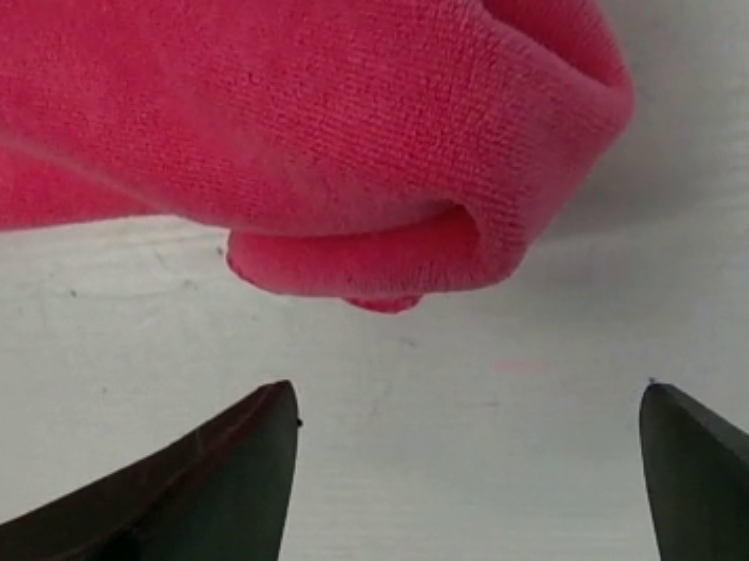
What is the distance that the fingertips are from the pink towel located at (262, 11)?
~7.6 cm
